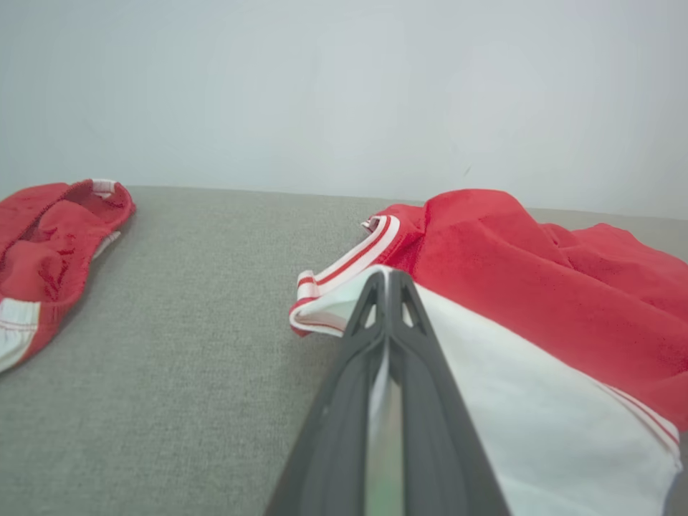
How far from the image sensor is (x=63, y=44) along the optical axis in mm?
501

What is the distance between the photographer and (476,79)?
0.538m

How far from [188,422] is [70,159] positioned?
1.891 feet

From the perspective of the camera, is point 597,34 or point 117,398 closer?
point 117,398

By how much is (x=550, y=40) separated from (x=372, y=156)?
13.04 inches

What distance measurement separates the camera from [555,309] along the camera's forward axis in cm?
22.0

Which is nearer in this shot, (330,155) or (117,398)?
(117,398)

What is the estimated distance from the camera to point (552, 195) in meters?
0.640

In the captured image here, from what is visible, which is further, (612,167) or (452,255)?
(612,167)

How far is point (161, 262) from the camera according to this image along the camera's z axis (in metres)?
0.291

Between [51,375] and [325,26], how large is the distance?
0.512 m

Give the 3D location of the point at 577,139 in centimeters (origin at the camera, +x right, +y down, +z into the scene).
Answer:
(42.4, -21.7, 58.7)

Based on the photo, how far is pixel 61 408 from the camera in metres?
0.185

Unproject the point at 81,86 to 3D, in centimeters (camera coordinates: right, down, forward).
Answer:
(-37.3, -24.5, 52.8)

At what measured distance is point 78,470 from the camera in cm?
16.1

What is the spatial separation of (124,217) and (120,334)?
0.478ft

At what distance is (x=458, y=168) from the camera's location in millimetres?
609

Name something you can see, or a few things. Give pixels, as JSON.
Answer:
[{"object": "white panel", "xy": [538, 423]}]
